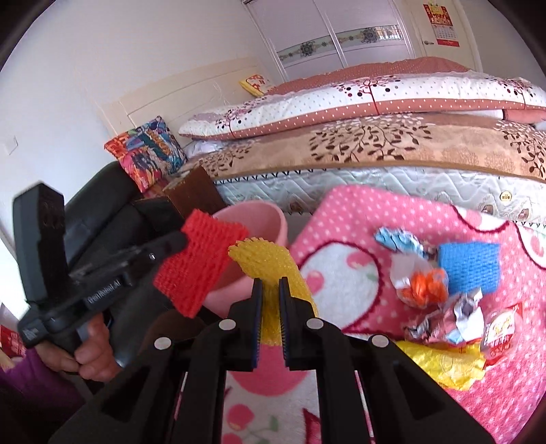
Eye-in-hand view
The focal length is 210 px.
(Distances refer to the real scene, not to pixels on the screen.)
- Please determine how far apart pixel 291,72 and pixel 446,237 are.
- 293.5 cm.
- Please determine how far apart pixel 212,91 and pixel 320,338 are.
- 178.9 cm.
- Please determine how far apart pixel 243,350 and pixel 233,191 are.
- 76.2 cm.
